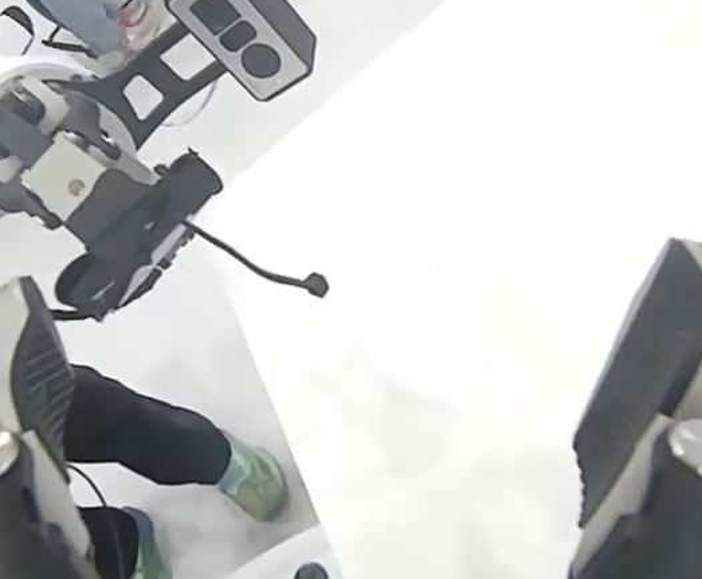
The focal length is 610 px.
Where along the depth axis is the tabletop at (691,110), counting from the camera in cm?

44.2

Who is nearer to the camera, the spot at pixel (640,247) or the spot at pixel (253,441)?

spot at pixel (640,247)

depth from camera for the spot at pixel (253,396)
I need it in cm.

141.3

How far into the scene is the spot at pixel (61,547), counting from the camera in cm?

7.4

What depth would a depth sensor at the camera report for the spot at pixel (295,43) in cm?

26.4

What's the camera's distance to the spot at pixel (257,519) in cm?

126.1

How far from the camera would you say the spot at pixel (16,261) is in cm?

216.6

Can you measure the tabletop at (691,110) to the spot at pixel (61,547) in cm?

49.6

